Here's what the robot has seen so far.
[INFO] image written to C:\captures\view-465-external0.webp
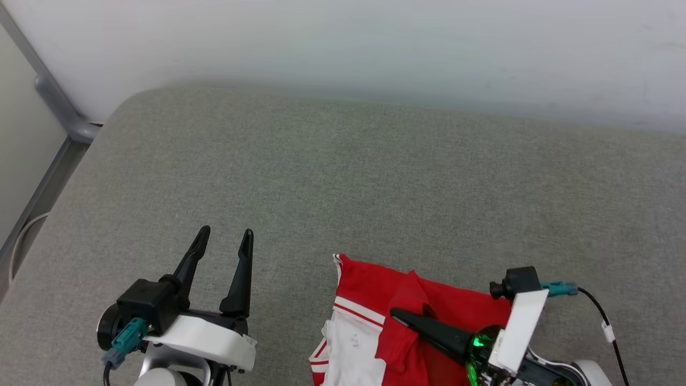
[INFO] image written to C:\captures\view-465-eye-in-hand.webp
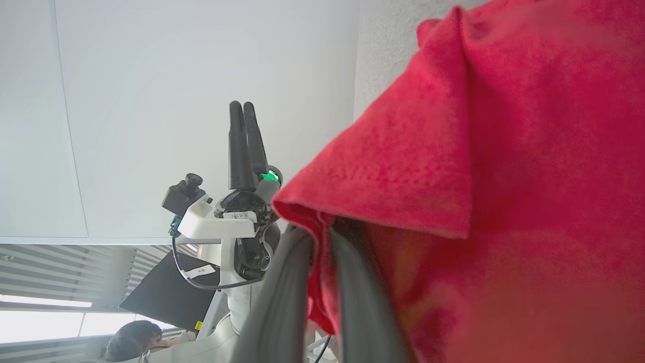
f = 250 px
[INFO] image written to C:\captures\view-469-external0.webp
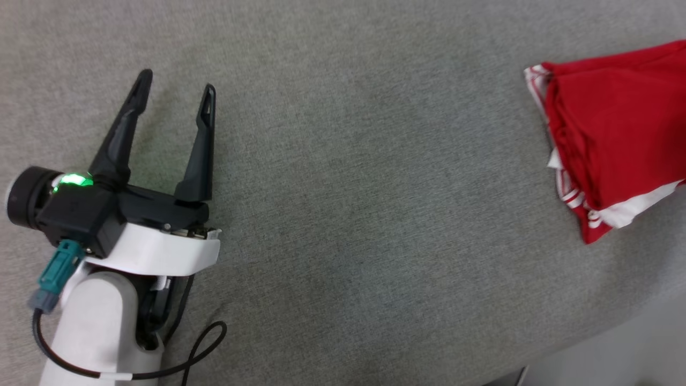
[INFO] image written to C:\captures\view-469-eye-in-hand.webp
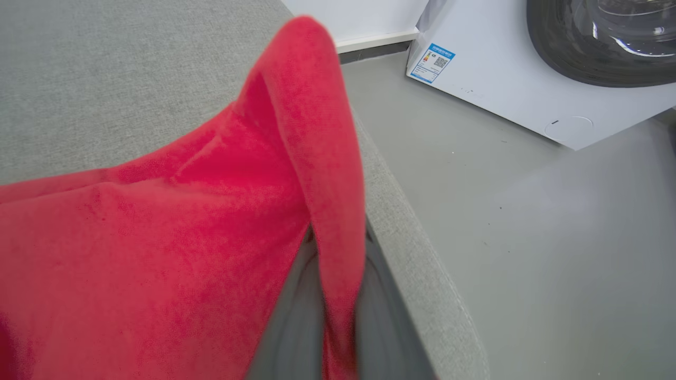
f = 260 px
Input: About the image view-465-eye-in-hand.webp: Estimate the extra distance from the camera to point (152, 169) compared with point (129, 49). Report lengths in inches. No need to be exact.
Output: about 4 inches
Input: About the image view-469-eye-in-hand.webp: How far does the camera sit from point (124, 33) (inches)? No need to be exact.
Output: about 7 inches
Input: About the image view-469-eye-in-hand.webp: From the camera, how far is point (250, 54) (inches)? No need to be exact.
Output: about 8 inches
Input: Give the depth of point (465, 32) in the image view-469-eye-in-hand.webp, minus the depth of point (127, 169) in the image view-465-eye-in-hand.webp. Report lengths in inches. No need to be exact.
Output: -4 inches
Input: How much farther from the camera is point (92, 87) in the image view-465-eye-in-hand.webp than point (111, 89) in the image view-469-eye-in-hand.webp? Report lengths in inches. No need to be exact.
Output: 17 inches
